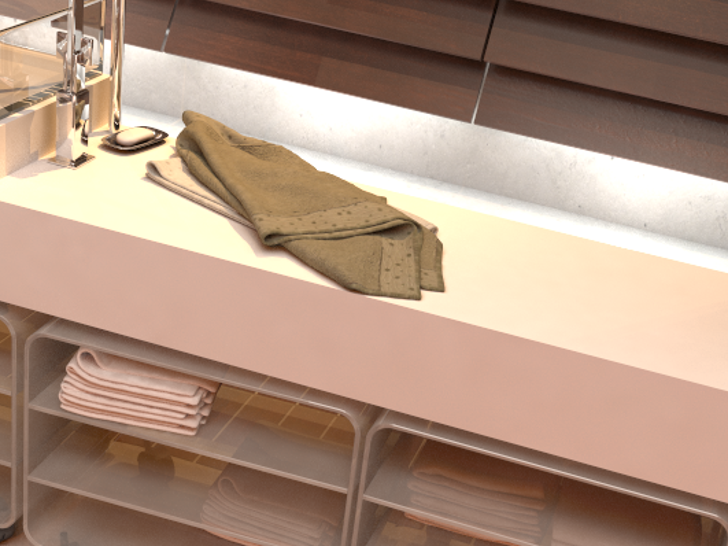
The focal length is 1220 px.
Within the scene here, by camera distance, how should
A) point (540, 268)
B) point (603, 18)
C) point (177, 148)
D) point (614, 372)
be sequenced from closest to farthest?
point (614, 372) < point (540, 268) < point (177, 148) < point (603, 18)

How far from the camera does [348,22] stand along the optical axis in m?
3.49

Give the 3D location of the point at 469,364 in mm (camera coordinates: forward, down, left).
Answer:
(1516, 114, -132)

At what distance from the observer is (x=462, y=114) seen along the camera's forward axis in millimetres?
3480

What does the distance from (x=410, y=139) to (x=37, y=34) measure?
2.11 m

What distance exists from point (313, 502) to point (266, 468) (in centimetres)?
17

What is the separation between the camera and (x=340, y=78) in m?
3.58

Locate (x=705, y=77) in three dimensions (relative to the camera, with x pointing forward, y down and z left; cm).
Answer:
(324, -53, -93)

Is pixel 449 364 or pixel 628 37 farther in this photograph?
pixel 628 37

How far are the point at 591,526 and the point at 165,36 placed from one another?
252cm

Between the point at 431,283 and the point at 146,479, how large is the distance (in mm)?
563

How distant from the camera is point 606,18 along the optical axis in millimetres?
3233

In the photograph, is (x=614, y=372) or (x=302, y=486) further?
(x=302, y=486)

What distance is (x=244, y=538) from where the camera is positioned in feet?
5.72

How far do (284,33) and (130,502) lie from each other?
2.13 metres

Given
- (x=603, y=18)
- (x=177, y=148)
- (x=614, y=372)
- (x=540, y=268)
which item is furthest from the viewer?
(x=603, y=18)

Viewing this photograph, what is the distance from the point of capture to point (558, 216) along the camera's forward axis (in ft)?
11.9

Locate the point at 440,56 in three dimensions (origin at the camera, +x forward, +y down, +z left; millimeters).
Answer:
(3515, -629, -223)

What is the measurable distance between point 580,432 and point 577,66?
2004 millimetres

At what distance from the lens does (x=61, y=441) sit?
1895 millimetres

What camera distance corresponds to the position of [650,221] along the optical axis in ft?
11.8

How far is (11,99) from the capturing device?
1718 mm
